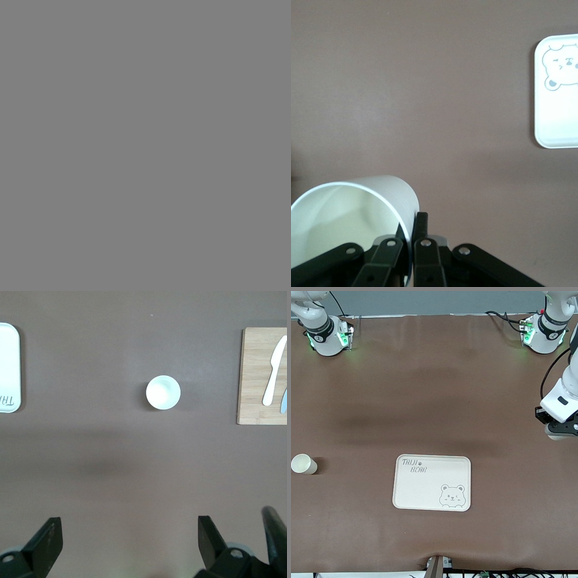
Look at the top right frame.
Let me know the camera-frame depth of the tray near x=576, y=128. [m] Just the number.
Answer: 0.48
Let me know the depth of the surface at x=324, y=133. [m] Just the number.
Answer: 0.53
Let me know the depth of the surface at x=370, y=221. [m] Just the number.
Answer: 0.20
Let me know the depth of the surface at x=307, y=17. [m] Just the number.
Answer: 0.50
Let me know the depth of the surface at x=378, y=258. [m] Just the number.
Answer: 0.10
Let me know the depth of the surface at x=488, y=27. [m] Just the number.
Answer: 0.47
